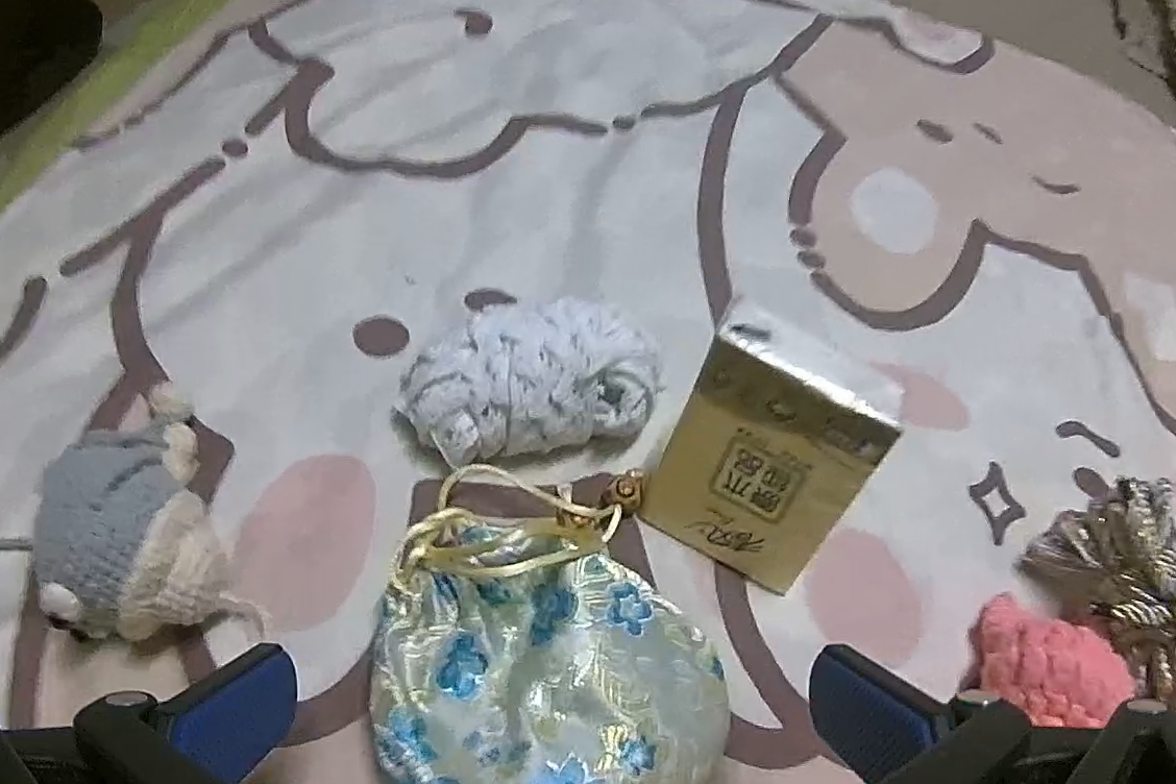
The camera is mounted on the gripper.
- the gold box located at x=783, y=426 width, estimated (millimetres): 52
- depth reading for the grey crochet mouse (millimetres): 178
